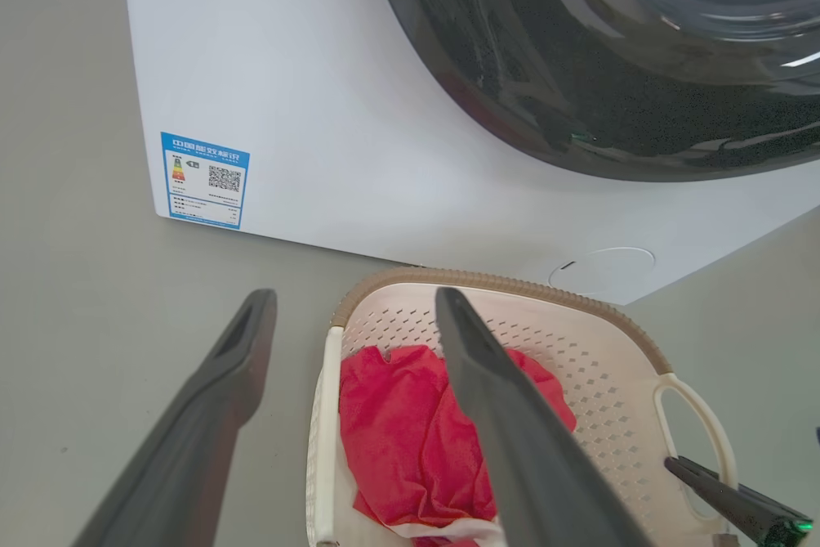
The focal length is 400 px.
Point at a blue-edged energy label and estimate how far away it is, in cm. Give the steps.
Location: (204, 179)
Endpoints: (165, 174), (244, 189)
Apparent span = √((244 - 165)² + (189 - 174)²) = 80 px
Physical span ≈ 7.4 cm
Depth = focal length × physical span / apparent span = 400 × 7.4 / 80 = 37.0 cm
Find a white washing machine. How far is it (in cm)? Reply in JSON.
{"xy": [331, 123], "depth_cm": 32.9}
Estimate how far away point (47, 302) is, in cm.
34.6
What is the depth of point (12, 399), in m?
0.30
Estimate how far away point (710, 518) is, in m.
0.29
